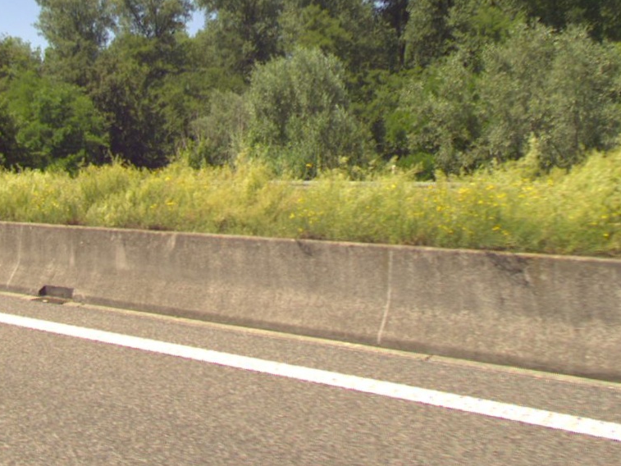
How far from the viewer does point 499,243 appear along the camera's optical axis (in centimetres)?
699

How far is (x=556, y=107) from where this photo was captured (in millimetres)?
39240

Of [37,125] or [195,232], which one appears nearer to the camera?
[195,232]

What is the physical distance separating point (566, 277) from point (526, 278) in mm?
287

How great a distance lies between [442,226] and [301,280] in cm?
135

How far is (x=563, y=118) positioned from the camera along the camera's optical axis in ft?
140

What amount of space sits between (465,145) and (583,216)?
131 ft

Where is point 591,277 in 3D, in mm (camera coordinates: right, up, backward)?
(1980, -291, -6459)

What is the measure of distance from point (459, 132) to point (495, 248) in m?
39.8

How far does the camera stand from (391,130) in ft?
150

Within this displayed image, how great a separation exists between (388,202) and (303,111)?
1171 inches

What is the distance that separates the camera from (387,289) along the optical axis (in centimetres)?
722

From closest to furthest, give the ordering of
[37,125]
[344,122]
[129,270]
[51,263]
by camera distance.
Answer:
[129,270], [51,263], [344,122], [37,125]

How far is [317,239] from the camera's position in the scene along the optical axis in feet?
25.0

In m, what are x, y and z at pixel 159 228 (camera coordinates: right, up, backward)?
(-1.63, 0.04, -8.76)

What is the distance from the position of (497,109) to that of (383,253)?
3503cm

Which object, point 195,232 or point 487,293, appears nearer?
point 487,293

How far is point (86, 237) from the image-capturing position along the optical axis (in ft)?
30.0

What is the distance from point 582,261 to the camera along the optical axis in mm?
6549

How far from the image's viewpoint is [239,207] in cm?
876

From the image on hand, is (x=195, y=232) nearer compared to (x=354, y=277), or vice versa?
(x=354, y=277)

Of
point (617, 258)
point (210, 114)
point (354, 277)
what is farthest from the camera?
point (210, 114)

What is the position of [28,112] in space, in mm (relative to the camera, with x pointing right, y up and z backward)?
(-25497, 10493, -70728)
